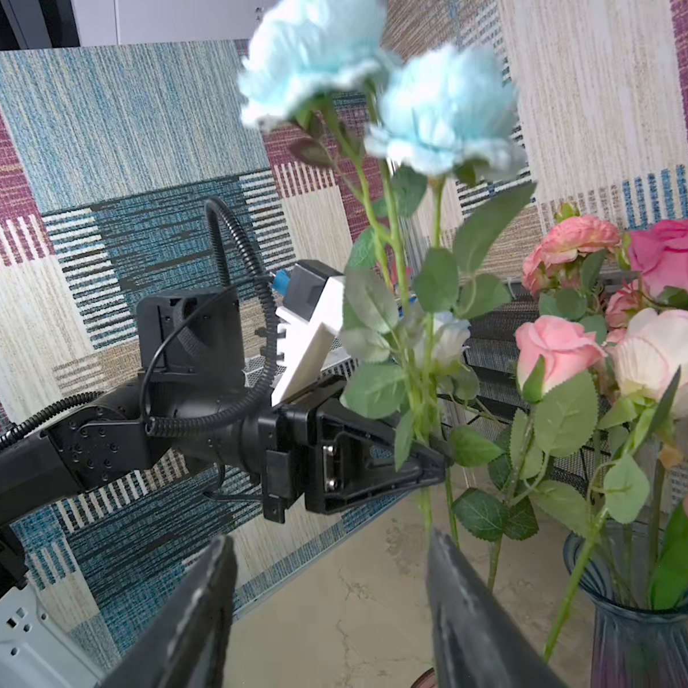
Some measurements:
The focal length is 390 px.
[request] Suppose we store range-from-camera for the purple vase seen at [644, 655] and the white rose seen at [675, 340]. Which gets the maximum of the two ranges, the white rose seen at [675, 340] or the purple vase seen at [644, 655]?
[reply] the purple vase
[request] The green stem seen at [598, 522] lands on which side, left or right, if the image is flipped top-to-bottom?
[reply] right
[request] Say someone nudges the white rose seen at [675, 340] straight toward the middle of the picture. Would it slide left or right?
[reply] left
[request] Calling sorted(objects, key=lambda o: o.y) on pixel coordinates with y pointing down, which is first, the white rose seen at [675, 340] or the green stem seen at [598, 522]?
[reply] the white rose
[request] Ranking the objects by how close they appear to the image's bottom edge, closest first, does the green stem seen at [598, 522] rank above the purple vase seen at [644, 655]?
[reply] no
